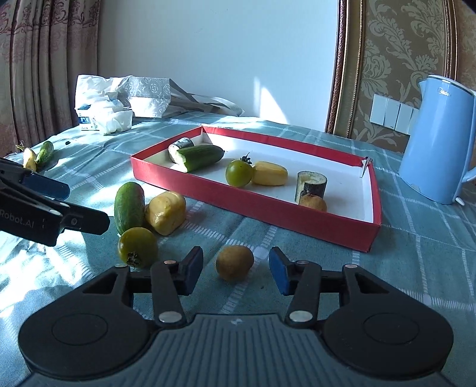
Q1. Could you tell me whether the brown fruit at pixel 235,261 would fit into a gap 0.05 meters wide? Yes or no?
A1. yes

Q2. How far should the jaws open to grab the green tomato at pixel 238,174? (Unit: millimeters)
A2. Something like 35 millimeters.

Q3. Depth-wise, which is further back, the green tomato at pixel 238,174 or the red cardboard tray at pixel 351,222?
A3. Looks like the green tomato.

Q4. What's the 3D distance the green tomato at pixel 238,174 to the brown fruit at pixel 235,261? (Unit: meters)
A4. 0.130 meters or so.

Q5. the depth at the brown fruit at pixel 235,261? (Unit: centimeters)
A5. The brown fruit at pixel 235,261 sits about 16.0 centimeters away.

